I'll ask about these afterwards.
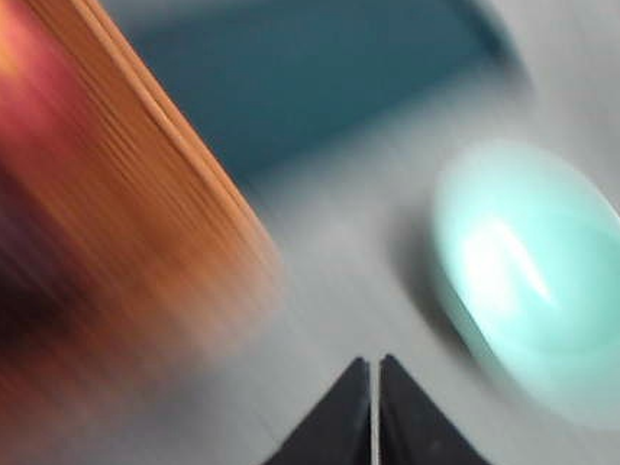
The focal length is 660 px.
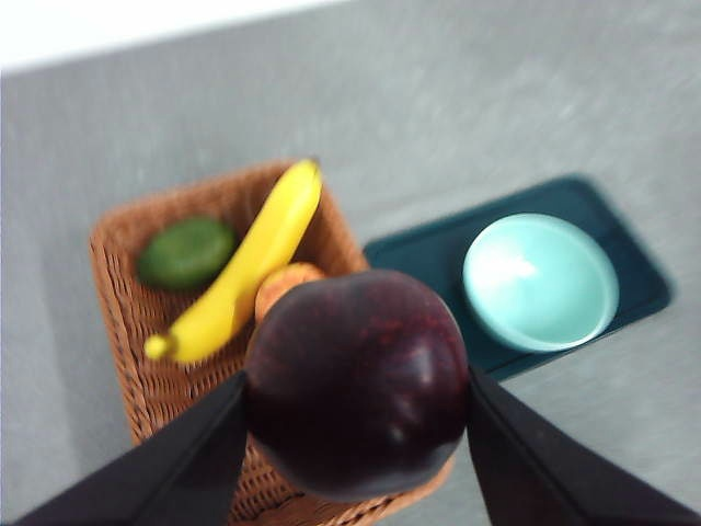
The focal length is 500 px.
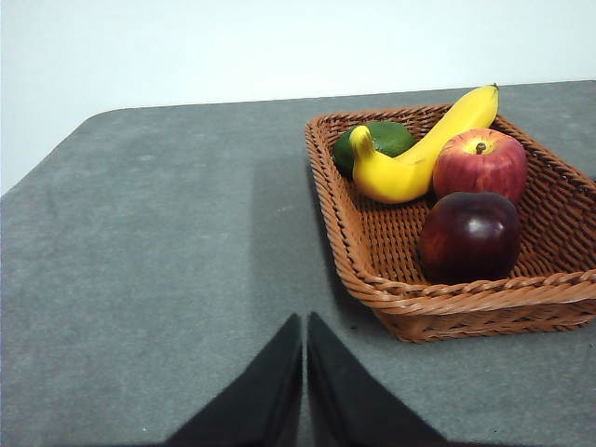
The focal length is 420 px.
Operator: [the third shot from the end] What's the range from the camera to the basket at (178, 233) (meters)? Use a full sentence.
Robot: Relative to the camera, the basket at (178, 233) sits at a depth of 0.35 metres.
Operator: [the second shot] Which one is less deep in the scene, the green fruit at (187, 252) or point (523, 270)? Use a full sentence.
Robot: From the camera's viewpoint, the closer of the green fruit at (187, 252) and point (523, 270) is the green fruit at (187, 252).
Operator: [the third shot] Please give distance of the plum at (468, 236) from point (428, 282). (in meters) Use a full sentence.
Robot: Measured in 3D, the distance from the plum at (468, 236) to point (428, 282) is 0.05 metres.
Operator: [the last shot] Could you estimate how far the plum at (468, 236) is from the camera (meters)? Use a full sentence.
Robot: Seen from the camera, the plum at (468, 236) lies at a depth of 0.26 metres.
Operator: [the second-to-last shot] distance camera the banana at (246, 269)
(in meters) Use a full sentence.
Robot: The banana at (246, 269) is at a depth of 0.39 metres.
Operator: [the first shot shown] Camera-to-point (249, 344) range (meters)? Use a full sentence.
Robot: Point (249, 344) lies at roughly 0.36 metres from the camera.
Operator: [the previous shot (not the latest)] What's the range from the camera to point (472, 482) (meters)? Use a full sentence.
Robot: In camera coordinates, point (472, 482) has a depth of 0.39 metres.
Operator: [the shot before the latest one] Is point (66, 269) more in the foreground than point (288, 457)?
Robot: nope
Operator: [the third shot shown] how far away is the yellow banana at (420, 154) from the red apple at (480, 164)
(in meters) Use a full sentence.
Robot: The yellow banana at (420, 154) lies at a distance from the red apple at (480, 164) of about 0.07 metres.
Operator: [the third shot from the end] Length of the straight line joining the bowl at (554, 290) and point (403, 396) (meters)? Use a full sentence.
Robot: Taking depth into account, the bowl at (554, 290) and point (403, 396) are 0.34 metres apart.
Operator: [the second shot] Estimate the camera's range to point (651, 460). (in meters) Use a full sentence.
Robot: Along the camera's viewing axis, point (651, 460) is 0.40 metres out.
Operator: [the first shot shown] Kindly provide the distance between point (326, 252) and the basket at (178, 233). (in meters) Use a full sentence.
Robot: The 3D distance between point (326, 252) and the basket at (178, 233) comes to 0.09 metres.
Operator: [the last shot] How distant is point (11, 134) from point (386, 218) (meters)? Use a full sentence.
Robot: The distance separating point (386, 218) and point (11, 134) is roughly 0.65 metres.
